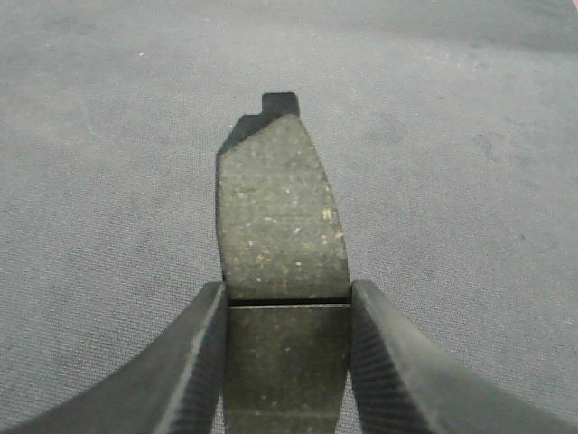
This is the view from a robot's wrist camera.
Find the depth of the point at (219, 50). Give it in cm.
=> Maybe 58.7 centimetres.
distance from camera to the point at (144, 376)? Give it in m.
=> That's 0.078 metres.
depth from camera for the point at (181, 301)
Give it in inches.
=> It's about 13.5 inches away.
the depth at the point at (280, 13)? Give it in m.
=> Close to 0.668 metres.
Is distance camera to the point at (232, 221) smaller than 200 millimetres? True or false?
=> True
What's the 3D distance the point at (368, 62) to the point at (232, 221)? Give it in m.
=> Straight line: 0.520 metres.
